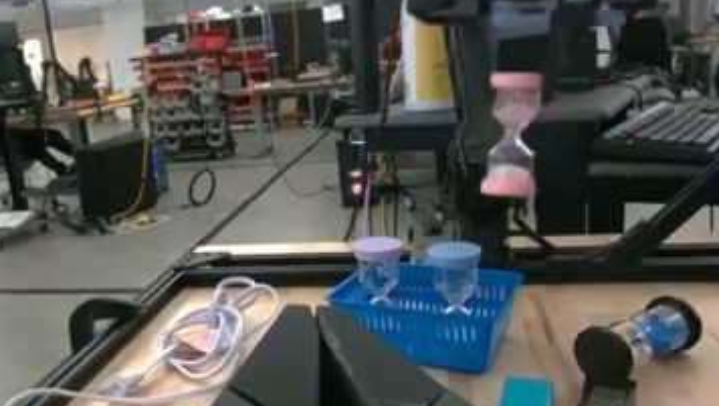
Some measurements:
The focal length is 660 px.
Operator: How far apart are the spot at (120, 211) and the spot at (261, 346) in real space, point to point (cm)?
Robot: approx. 468.2cm
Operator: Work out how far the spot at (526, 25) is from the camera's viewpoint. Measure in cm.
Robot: approx. 54.1cm
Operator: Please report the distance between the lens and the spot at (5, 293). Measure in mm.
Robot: approx. 3157mm
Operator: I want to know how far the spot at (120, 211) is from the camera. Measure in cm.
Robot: approx. 445.5cm
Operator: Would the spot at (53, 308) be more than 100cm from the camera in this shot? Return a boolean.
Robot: true
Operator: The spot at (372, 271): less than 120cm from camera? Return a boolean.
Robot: true
